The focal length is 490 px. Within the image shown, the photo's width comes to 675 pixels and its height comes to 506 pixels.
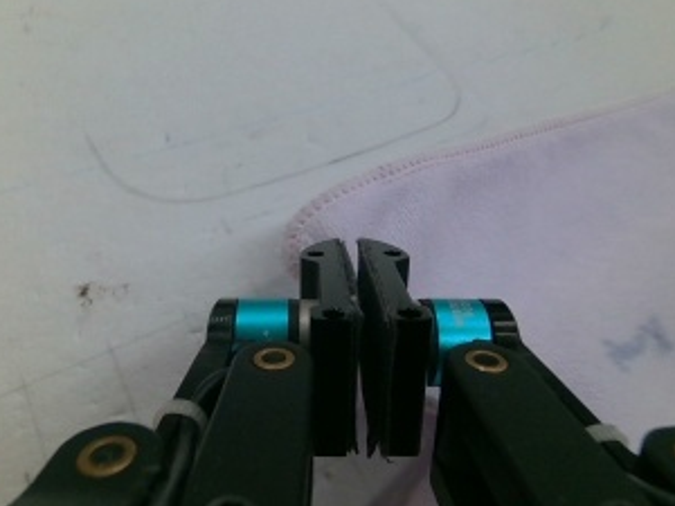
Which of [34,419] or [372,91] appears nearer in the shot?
[34,419]

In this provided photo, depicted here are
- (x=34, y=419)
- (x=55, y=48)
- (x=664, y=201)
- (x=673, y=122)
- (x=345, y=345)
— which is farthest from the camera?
(x=673, y=122)

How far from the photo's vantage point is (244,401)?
6.1 cm

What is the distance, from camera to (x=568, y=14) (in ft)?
0.877

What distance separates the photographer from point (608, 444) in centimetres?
6.2

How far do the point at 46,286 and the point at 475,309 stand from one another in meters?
0.103

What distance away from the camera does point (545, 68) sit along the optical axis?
23.2 centimetres

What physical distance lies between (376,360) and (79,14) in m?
0.177

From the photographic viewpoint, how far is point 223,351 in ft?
0.263

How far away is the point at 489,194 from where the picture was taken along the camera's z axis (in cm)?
17.6

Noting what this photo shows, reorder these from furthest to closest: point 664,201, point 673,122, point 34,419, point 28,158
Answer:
point 673,122
point 664,201
point 28,158
point 34,419

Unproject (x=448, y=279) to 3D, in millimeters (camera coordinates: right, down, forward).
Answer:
(33, 8, 148)

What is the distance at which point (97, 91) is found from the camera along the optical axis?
0.523 ft

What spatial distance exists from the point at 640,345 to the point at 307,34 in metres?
0.167

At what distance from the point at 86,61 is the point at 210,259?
0.302 feet

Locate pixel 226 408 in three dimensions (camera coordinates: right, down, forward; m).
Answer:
(-0.014, 0.019, 0.060)

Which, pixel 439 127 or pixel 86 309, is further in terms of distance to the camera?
pixel 439 127

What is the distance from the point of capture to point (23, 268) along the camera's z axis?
4.71 inches

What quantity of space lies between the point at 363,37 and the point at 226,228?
11.9 cm

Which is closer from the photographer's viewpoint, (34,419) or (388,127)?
(34,419)

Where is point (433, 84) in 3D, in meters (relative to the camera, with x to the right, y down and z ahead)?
(0.039, -0.070, 0.205)

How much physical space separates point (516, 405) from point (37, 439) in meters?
0.097

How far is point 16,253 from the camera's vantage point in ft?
0.399
